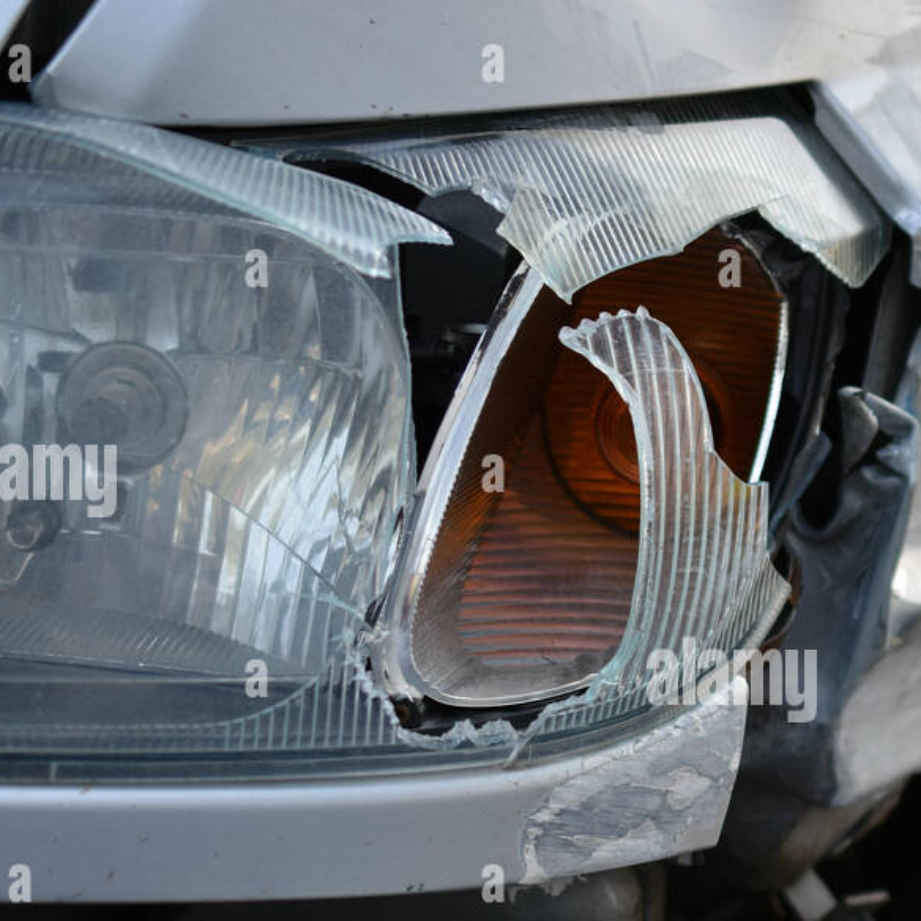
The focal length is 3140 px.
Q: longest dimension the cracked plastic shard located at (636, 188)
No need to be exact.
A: roughly 8 inches
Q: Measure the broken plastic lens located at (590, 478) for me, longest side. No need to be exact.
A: roughly 7 inches
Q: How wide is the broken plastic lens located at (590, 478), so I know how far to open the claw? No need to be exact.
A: roughly 5 inches
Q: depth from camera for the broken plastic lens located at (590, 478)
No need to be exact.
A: roughly 41 inches
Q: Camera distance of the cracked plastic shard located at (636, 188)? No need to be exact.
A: roughly 40 inches
